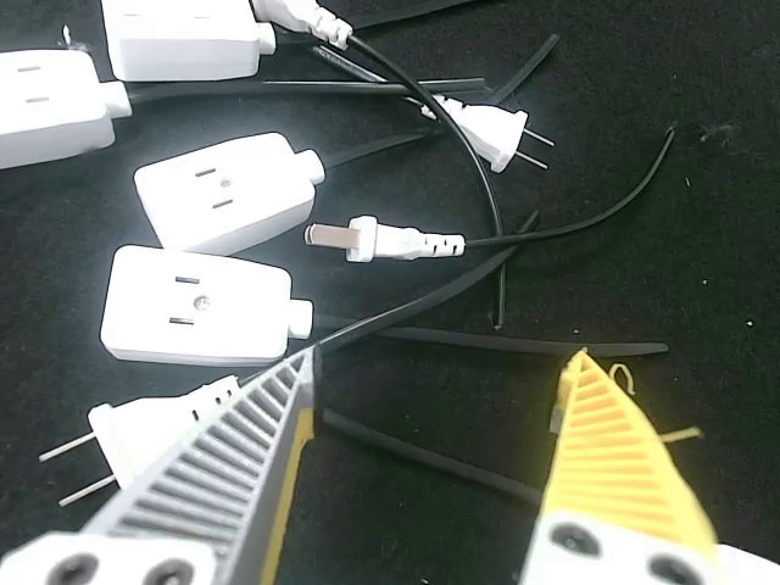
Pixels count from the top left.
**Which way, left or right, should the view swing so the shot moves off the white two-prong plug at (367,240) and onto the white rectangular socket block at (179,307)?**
Left

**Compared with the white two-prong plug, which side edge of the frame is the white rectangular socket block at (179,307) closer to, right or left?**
Left

